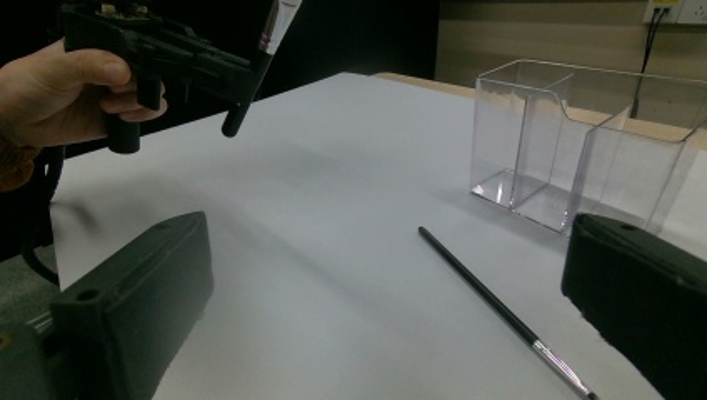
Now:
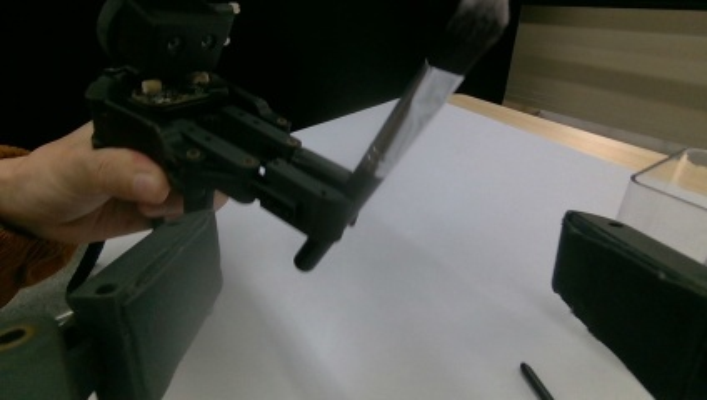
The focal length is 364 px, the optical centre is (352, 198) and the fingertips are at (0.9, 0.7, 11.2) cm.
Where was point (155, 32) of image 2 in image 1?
out of view
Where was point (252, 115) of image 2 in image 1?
[182, 35]
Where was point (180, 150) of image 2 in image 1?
[139, 43]
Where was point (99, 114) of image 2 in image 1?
[72, 24]
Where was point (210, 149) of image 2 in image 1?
[158, 45]
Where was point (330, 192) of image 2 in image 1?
[241, 68]
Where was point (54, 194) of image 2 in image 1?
[34, 89]
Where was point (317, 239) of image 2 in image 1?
[236, 103]
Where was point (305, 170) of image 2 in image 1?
[224, 60]
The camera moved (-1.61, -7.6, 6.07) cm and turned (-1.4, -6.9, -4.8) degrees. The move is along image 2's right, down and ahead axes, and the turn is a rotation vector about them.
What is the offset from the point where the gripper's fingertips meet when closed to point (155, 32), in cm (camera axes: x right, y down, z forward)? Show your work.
Same point in image 1: out of view, so can't triangulate
Depth ≈ 14.6 cm
Right of the camera ≈ -8.0 cm
Down from the camera ≈ -6.8 cm
Offset = (right, down, depth) - fingertips = (-8.0, -6.8, 14.6) - (0.9, 0.7, 11.2) = (-8.9, -7.5, 3.4) cm
Between the fingers? no
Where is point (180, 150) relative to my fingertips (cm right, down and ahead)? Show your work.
Same point in image 1: (139, 43)
Lens distortion: small
Corrected for the turn = (139, 43) rotated by (1.4, 6.9, 4.8) degrees = (205, 27)
Shift in y = 27 - 150 = -123 px
Pixels from centre = 27 - 198 = -171 px
Depth = (focal length · move down - pixels from centre · move ahead) / shift = (364 · (-7.6) - (-171) · 6.07) / (-123) = (-2766.4 - (-1037.97)) / (-123) = -1728.43 / (-123) = 14.1 cm
Right of the camera = (x - centre x) · depth / focal length = (180 - 352) · 14.1 / 364 = -6.7 cm
Down from the camera = (y - centre y) · depth / focal length = (150 - 198) · 14.1 / 364 = -1.9 cm
Offset = (right, down, depth) - fingertips = (-6.7, -1.9, 14.1) - (0.9, 0.7, 11.2) = (-7.6, -2.6, 2.9) cm
Between the fingers? no
